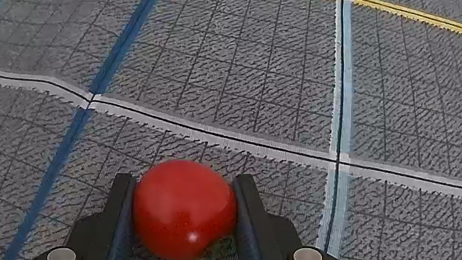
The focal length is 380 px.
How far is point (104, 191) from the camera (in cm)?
13.1
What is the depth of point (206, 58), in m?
0.17
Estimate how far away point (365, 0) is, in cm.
20.0
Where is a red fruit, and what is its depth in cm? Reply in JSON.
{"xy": [181, 202], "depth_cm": 10.3}
